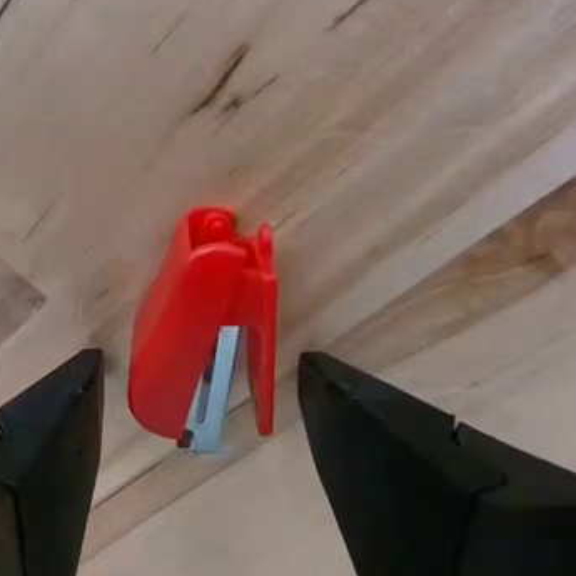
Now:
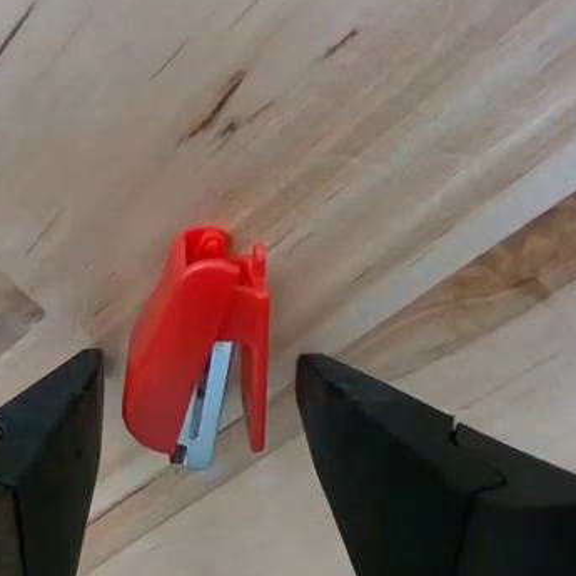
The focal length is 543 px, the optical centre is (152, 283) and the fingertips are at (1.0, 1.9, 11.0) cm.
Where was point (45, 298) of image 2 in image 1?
[46, 283]
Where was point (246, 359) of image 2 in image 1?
[253, 342]
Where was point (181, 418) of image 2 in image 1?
[187, 404]
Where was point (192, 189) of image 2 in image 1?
[197, 167]
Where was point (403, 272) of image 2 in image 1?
[413, 250]
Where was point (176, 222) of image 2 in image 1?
[180, 202]
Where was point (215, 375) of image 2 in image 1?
[222, 359]
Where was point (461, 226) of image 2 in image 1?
[474, 201]
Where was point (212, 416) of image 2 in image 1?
[219, 400]
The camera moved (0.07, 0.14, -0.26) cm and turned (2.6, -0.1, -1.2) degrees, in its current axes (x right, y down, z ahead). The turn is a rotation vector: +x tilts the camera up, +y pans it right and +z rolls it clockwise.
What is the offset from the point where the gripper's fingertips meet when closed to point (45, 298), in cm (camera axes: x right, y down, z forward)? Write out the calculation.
In image 1: (46, 283)
Lens distortion: small
Corrected for the turn = (46, 283) rotated by (-2.6, 0.1, 1.2) degrees = (47, 305)
Shift in y = 305 - 298 = 7 px, too small to triangulate
Estimated depth ~ 10.4 cm
Right of the camera = (x - centre x) * depth / focal length = (45 - 152) * 10.4 / 543 = -2.0 cm
Down from the camera = (y - centre y) * depth / focal length = (298 - 283) * 10.4 / 543 = 0.3 cm
From the fingertips = (right, down, depth) - fingertips = (-2.0, 0.3, 10.4) - (1.0, 1.9, 11.0) = (-3.0, -1.6, -0.6) cm
Between the fingers? maybe
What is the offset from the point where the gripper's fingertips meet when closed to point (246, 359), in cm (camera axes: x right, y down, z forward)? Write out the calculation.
In image 1: (253, 342)
Lens distortion: small
Corrected for the turn = (253, 342) rotated by (-2.6, 0.1, 1.2) degrees = (253, 369)
Shift in y = 369 - 359 = 10 px
Pixels from centre = 369 - 283 = 86 px
Depth = (focal length * move down - pixels from centre * move ahead) / shift = (543 * 0.14 - 86 * (-0.26)) / 10 = (76.02 - (-22.36)) / 10 = 98.38 / 10 = 9.8 cm
Right of the camera = (x - centre x) * depth / focal length = (246 - 152) * 9.8 / 543 = 1.7 cm
Down from the camera = (y - centre y) * depth / focal length = (359 - 283) * 9.8 / 543 = 1.4 cm
From the fingertips = (right, down, depth) - fingertips = (1.7, 1.4, 9.8) - (1.0, 1.9, 11.0) = (0.7, -0.5, -1.2) cm
Between the fingers? yes
